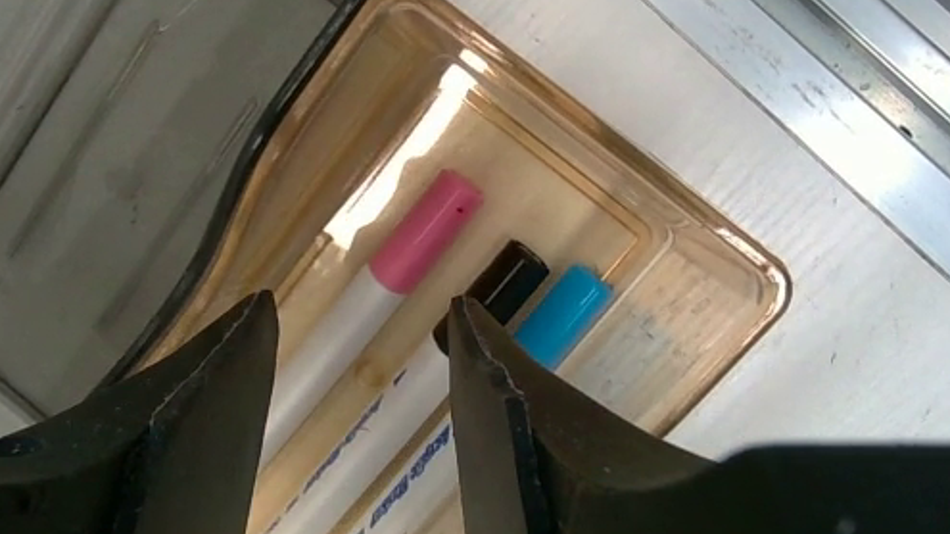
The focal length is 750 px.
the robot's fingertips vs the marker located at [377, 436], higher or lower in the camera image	Higher.
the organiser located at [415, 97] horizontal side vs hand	Right.
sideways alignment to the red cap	Right 16 millimeters.
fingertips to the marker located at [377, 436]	49 millimeters.
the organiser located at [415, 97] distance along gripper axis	59 millimeters.
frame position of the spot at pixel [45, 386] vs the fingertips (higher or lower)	Lower.
